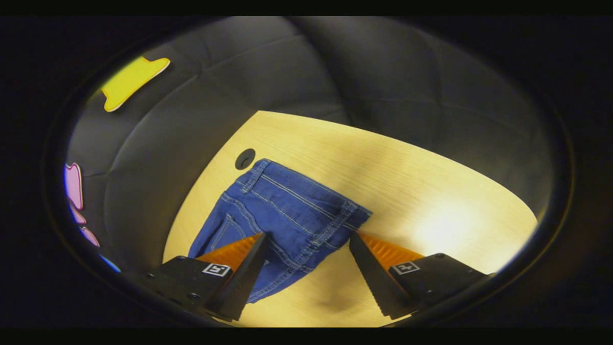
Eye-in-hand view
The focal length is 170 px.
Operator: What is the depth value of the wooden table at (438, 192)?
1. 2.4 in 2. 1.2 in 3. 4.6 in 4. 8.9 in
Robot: 3
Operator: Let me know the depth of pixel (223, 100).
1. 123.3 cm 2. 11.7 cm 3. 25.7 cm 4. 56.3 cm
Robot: 3
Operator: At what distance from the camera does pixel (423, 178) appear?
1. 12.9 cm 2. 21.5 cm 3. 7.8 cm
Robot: 1
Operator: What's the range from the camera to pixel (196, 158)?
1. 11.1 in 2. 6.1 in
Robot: 1
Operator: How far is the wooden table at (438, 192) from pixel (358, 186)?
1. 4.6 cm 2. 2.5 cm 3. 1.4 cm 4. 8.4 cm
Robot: 4
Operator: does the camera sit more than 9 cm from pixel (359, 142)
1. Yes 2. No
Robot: 1
